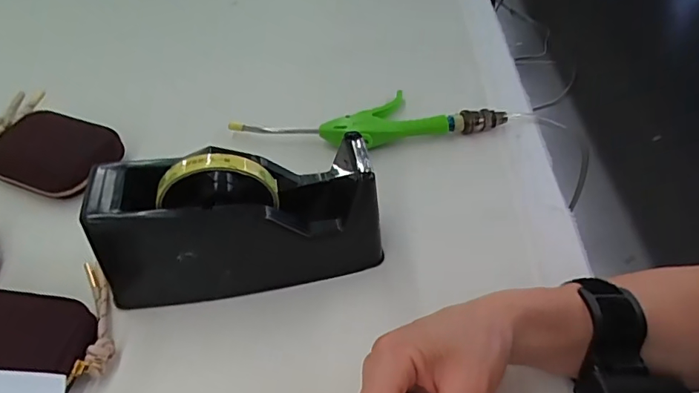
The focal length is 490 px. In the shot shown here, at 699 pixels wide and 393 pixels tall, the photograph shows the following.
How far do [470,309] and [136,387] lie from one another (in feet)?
0.751

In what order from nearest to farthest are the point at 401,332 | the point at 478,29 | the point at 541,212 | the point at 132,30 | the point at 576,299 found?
the point at 401,332 → the point at 576,299 → the point at 541,212 → the point at 132,30 → the point at 478,29

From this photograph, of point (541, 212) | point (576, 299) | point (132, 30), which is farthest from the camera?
point (132, 30)

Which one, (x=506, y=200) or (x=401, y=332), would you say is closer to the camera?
(x=401, y=332)

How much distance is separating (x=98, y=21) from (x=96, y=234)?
28.4 centimetres

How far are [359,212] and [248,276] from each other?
0.313 feet

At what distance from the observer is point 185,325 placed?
0.364 meters

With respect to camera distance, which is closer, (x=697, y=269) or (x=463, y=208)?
(x=697, y=269)

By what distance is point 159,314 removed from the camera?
36.9 cm

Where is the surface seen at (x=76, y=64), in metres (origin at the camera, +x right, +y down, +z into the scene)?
(-0.301, -0.146, 0.557)

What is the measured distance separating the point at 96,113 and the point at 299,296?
0.389 metres

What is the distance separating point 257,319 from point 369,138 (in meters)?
0.198

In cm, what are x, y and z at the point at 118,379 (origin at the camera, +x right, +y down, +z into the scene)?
(-15.6, 12.4, 34.1)

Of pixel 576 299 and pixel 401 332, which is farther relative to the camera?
pixel 576 299

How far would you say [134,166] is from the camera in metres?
0.346

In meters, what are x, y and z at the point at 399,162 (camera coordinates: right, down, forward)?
(0.049, -0.033, 0.475)

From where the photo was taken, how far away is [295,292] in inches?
15.10

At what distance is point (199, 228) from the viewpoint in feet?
1.087

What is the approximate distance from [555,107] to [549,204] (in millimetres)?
1623

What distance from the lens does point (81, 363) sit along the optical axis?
12.99 inches

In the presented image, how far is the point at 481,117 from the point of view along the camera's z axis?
0.498 m

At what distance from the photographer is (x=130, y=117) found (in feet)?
2.003

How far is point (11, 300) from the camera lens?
0.354 m
